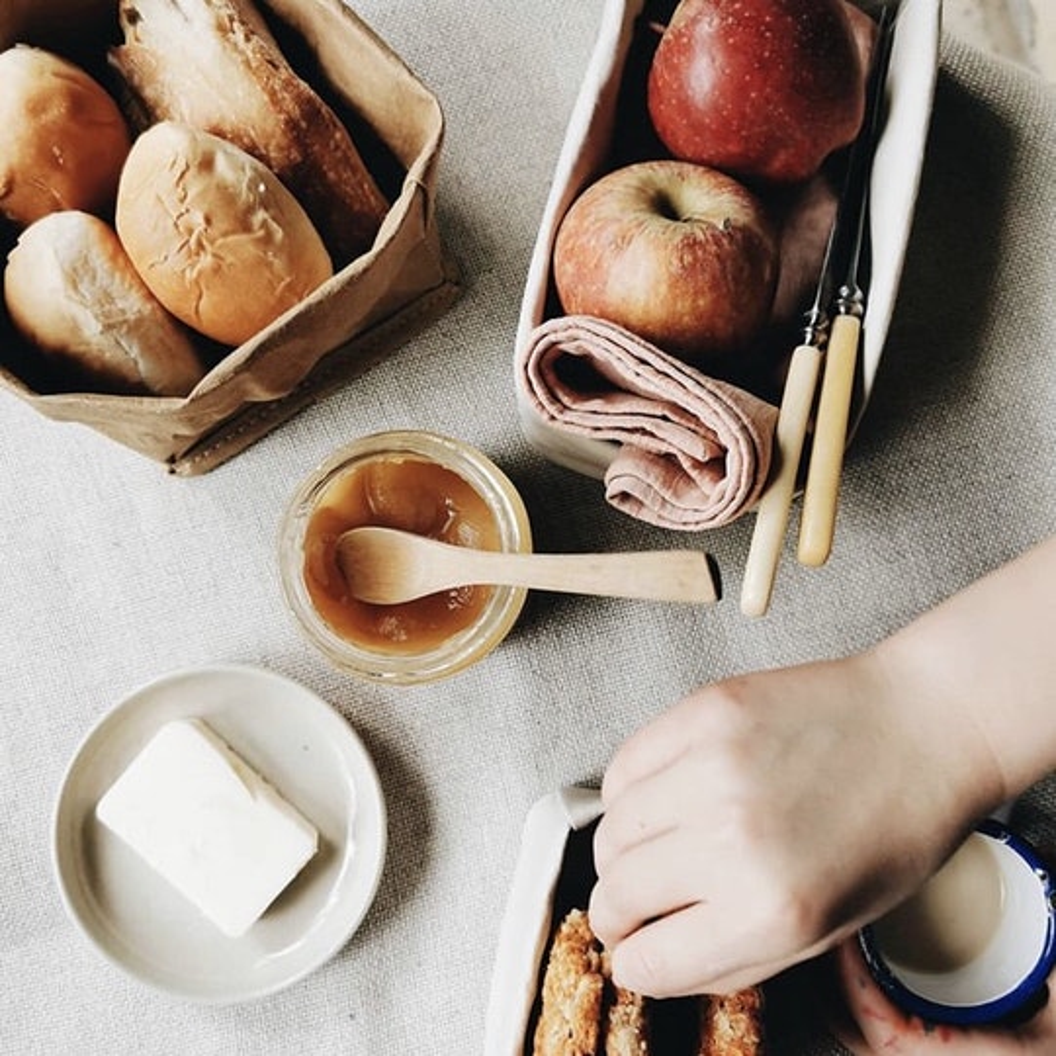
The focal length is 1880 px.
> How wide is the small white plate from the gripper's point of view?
4.7 in
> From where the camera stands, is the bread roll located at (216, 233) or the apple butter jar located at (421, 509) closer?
the bread roll
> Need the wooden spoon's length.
5.1 in
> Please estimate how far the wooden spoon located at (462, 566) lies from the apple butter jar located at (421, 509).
2.2 in
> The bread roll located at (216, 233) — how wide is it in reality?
2.1 in
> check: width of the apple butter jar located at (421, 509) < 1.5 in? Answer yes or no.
no
